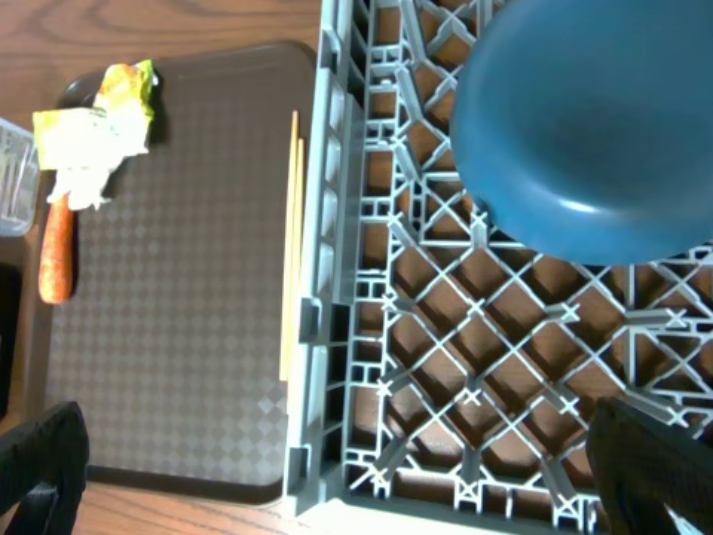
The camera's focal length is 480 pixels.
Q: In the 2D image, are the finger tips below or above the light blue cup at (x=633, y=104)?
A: below
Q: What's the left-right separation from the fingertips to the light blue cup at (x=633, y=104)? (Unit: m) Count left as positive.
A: -0.157
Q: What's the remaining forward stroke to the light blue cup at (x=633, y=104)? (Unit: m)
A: 0.203
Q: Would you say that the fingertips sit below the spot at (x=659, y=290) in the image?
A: yes
